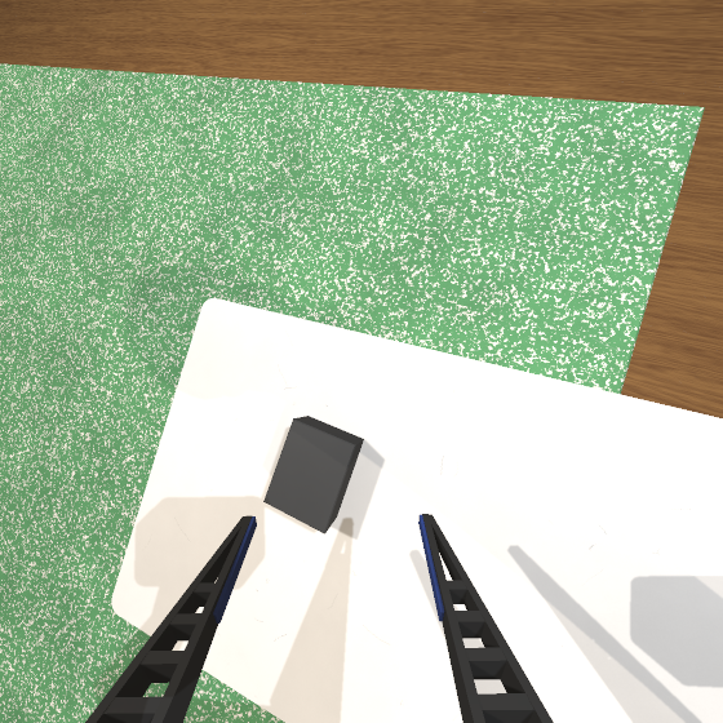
[request] Point [336, 634]: still ahead of the fingertips after they advance 1.2 centimeters in the direction they face?
[reply] Yep.
[request] In the image from the wrist camera, what shift lines the gripper up on point [420, 683], in centimeters? Digits only. Positive means right and up.
[reply] [4.5, -15.2]
[request] What's the sideways correction so the jaws line up with the block located at [314, 471], in centimeters? Digits only. Use signs: + is right.
[reply] -2.0
